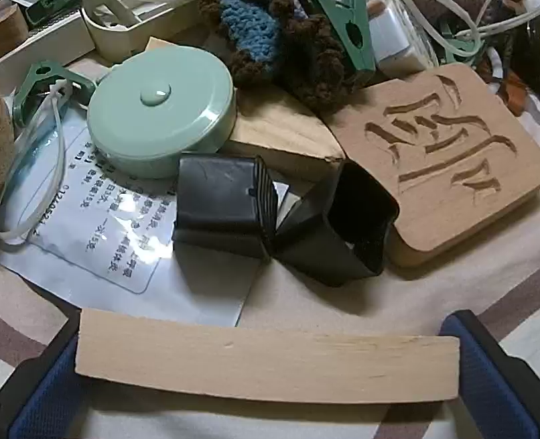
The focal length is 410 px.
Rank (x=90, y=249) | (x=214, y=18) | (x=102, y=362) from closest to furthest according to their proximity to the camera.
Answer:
(x=102, y=362), (x=90, y=249), (x=214, y=18)

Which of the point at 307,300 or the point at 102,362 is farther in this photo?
the point at 307,300

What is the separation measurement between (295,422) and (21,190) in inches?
4.25

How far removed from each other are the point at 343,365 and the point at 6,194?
0.377ft

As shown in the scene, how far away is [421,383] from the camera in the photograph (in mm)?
92

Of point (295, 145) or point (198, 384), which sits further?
point (295, 145)

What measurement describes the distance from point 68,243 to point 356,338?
84 millimetres

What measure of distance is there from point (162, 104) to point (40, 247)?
5.7 centimetres

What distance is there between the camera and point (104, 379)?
8.8 cm

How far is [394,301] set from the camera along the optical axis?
0.11 meters

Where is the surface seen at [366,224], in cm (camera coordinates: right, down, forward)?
(2.6, 0.2, 10.9)

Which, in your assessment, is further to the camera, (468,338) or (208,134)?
(208,134)

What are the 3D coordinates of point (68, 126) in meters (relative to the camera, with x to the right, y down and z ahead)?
(-0.072, -0.032, 0.131)

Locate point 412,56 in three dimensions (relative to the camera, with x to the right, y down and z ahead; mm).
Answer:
(53, -60, 137)

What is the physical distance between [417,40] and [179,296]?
0.13 metres

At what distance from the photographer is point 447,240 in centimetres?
11.2

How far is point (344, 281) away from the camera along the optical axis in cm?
11.2

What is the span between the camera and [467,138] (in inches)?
5.11

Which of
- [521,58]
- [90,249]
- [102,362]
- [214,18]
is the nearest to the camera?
[102,362]

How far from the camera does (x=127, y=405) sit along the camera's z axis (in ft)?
0.30

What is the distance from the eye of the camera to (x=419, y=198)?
0.12m

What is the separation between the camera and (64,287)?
4.15 inches

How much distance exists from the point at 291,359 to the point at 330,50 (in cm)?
9.0
